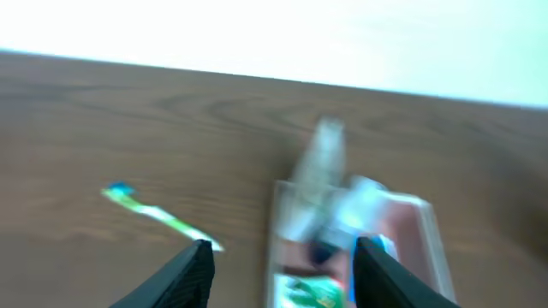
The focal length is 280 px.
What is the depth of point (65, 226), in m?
0.374
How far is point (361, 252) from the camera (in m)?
0.081
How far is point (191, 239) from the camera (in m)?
0.385
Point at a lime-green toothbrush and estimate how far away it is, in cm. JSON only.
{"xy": [118, 192], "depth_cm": 40.9}
